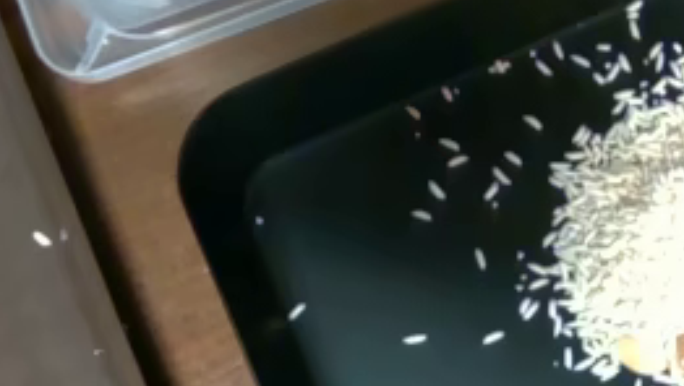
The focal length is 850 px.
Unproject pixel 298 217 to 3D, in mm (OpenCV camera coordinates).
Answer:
(-13, 8, 273)

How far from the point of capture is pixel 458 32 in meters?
0.265

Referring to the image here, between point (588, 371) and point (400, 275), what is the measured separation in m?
0.064

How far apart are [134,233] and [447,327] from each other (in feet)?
0.347

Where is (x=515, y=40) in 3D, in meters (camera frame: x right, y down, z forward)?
(0.057, -0.049, 0.274)

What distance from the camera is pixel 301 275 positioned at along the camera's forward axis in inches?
10.54

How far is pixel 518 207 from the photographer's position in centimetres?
26.3

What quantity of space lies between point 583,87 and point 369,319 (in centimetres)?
10.1

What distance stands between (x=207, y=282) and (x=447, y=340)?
0.258ft

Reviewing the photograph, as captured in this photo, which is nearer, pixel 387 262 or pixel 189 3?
pixel 387 262

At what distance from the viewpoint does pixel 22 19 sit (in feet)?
0.994

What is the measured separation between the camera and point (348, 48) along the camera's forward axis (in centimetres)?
25.6

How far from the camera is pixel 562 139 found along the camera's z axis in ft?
0.875

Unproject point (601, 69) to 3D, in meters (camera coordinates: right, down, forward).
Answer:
(0.084, -0.040, 0.270)

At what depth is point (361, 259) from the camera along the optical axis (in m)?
0.266

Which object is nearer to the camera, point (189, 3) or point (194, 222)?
point (194, 222)

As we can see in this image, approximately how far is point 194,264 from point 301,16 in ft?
0.296

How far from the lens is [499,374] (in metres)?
0.251

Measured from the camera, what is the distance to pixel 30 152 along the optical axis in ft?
0.949
